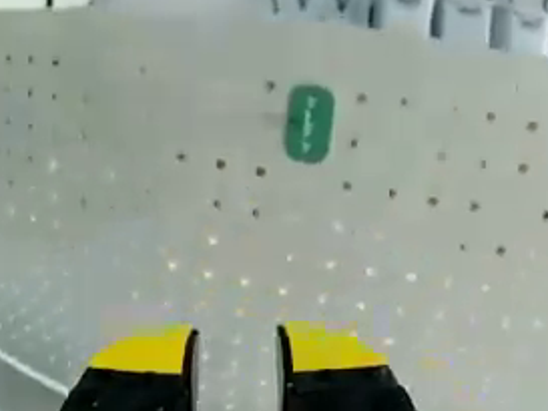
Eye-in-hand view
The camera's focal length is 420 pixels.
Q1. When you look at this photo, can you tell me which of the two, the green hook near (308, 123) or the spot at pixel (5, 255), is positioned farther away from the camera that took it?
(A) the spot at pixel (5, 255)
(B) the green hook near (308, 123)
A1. A

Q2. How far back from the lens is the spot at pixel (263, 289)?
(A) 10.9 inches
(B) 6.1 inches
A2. A

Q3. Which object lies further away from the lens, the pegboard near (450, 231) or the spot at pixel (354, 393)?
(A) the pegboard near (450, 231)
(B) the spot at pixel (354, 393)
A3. A

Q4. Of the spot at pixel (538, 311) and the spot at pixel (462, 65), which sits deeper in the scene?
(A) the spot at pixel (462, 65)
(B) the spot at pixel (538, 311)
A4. B

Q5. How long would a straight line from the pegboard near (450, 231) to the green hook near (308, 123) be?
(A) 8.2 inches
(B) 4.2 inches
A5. B

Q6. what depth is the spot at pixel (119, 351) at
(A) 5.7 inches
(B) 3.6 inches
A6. B

